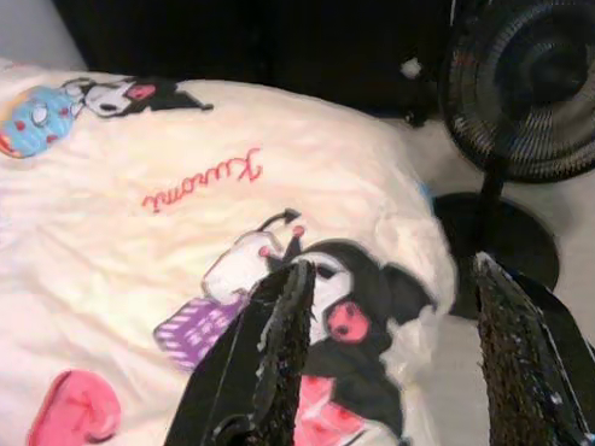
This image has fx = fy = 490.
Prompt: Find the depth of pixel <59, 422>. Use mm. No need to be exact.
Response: 407

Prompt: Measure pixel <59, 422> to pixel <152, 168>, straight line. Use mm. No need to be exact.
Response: 302

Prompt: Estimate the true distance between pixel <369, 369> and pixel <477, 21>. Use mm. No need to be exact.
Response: 470

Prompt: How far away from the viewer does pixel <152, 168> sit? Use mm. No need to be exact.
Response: 606

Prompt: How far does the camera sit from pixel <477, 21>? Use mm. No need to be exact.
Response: 618

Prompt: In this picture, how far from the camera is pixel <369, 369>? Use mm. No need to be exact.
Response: 436

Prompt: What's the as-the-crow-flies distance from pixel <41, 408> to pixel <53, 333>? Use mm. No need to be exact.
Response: 69

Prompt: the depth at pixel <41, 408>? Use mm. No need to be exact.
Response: 416

